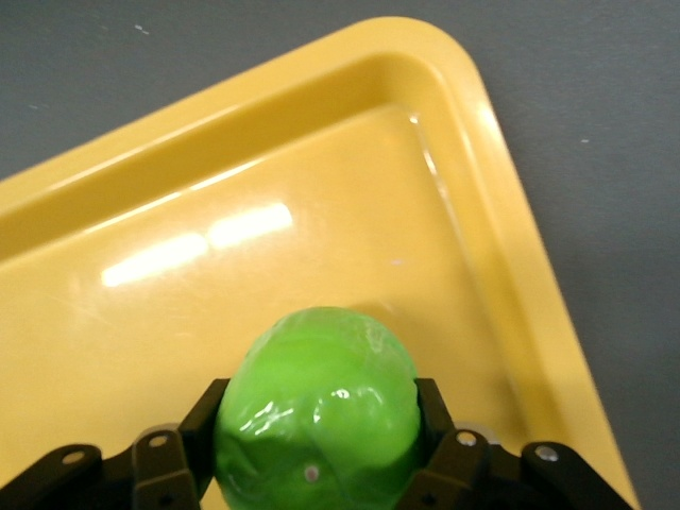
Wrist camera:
Operator: Quick one: the spot at pixel (466, 231) or the spot at pixel (580, 359), which is farther out from the camera?
Robot: the spot at pixel (466, 231)
Operator: What's the z-distance of the spot at pixel (290, 476) from the camera in inches?
Robot: approx. 4.8 inches
Operator: Let me know the depth of the spot at pixel (193, 225). [inches]
Robot: approx. 7.8 inches
Operator: Which is further into the scene, the spot at pixel (186, 362) or the spot at pixel (645, 183)?
Robot: the spot at pixel (186, 362)
Operator: For this image, is the spot at pixel (232, 327) less than 4 inches away from the camera? Answer yes or no.
Robot: no
